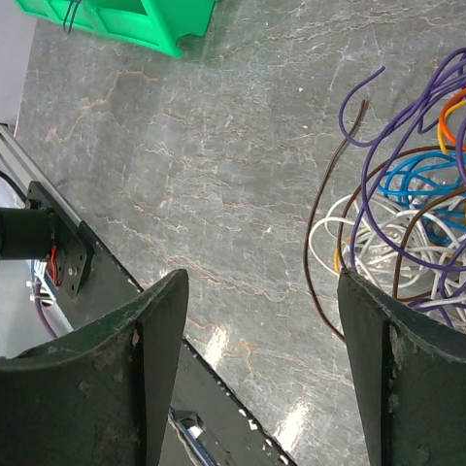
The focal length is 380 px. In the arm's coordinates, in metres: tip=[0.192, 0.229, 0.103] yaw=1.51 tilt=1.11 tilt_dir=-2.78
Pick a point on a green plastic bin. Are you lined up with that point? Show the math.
Green plastic bin: at (153, 24)
Where the gripper would land if lowered straight down: (364, 273)
Offset right in the image: about -0.132 m
Offset up in the image: about 0.181 m
Image right, in the arm's axes = (cos(yaw), sin(yaw)) = (cos(1.51), sin(1.51)) = (0.061, 0.998)
Image up, in the arm's axes = (-sin(yaw), cos(yaw)) = (-0.998, 0.061)
Move = offset right * image right + offset up * image up = -0.132 * (0.061, 0.998) + 0.181 * (-0.998, 0.061) = (-0.189, -0.121) m
Goal = tip + move = (0.192, 0.229) + (-0.189, -0.121) = (0.003, 0.108) m
Distance to move = sqrt((-0.189)^2 + (-0.121)^2) = 0.224 m
Lined up (within 0.02 m)? 0.224 >= 0.02, so no
